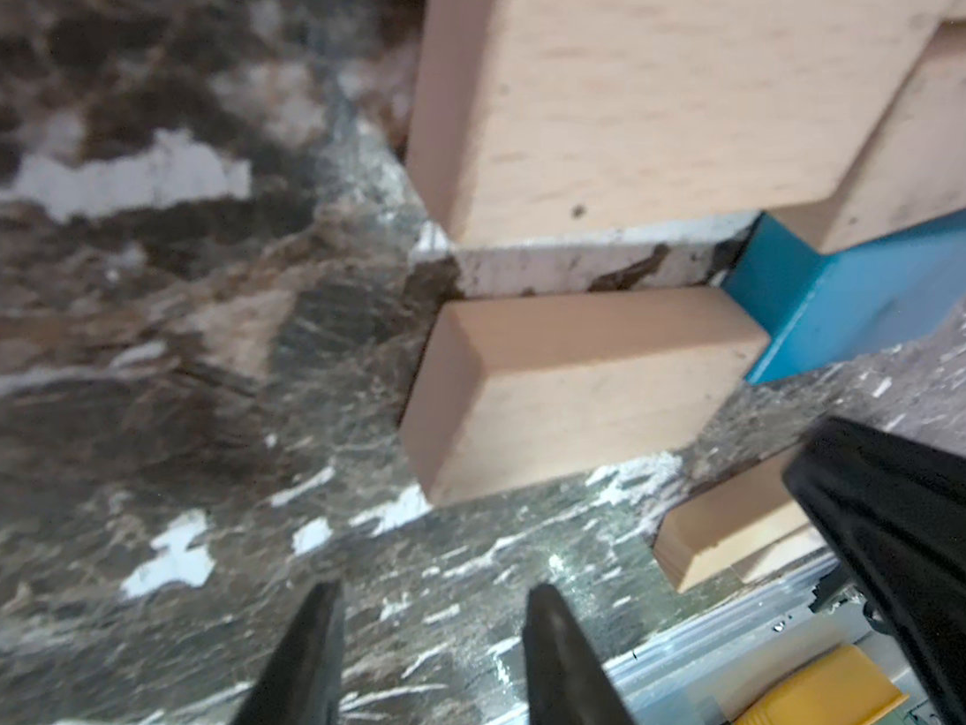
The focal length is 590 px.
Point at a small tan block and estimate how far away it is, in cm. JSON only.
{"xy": [557, 387], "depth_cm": 8.6}
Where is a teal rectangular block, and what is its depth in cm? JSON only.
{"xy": [852, 302], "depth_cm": 10.5}
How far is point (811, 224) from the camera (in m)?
0.090
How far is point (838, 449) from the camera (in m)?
0.128
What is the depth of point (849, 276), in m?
0.098
